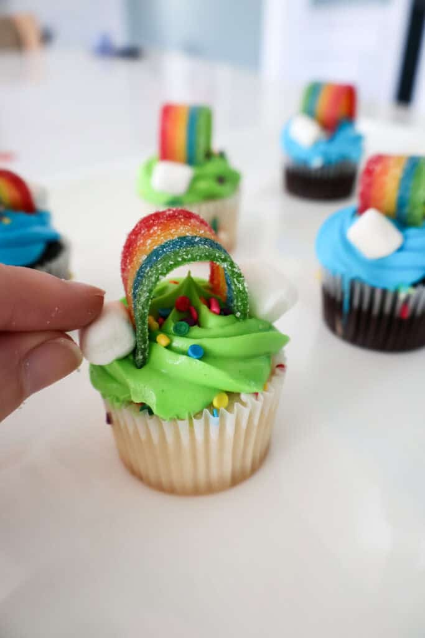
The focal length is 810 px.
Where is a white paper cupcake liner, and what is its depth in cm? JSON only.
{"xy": [198, 442], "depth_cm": 33.0}
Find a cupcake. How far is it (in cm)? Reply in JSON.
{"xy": [188, 359], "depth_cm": 31.5}
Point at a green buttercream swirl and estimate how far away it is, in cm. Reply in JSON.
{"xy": [183, 371], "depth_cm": 31.5}
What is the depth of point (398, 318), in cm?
40.7
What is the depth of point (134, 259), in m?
0.318
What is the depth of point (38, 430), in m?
0.368
